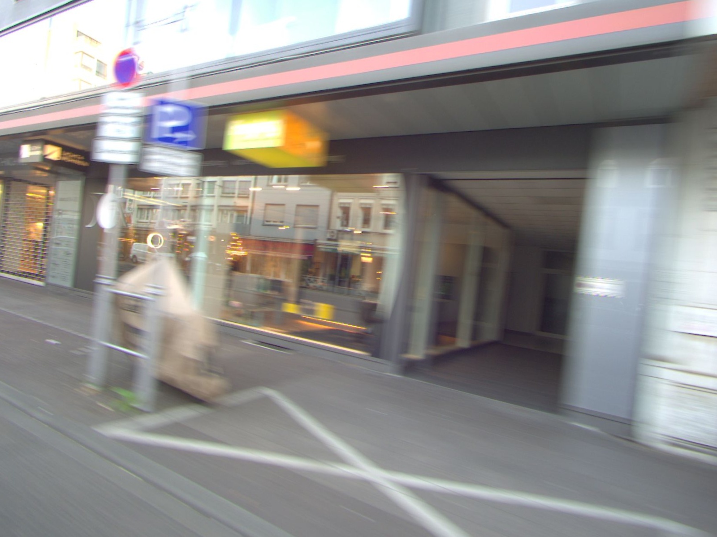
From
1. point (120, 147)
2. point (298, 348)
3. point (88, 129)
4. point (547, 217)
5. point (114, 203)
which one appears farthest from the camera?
point (114, 203)

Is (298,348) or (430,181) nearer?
(430,181)

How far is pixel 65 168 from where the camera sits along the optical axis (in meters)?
10.2

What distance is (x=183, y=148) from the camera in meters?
4.19

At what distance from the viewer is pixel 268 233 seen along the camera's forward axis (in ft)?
59.0

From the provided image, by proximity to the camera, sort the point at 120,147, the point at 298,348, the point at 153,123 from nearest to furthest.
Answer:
the point at 153,123 < the point at 120,147 < the point at 298,348

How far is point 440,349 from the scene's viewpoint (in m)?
9.49

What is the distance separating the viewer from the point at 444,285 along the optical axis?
1507 cm

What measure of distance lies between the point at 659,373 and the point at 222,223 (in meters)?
7.96

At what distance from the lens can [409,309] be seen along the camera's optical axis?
656cm

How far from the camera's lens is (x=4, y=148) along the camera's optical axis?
11.6 meters

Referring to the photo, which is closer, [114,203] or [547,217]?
[547,217]

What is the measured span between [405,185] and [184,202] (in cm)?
1029

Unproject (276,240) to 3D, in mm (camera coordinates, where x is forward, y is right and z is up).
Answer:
(18421, -3417, 1101)

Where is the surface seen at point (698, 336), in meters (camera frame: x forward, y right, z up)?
(4.67, 3.61, -0.70)

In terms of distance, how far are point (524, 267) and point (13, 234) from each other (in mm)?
17158

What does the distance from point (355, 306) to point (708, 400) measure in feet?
22.2

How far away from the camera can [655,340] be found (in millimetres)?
4938

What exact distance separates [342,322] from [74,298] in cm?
671

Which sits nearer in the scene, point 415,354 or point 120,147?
point 120,147

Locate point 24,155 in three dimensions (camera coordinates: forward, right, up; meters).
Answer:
(10.09, -7.55, 2.47)

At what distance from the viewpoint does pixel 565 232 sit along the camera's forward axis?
11026mm

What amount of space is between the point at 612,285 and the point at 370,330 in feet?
15.3
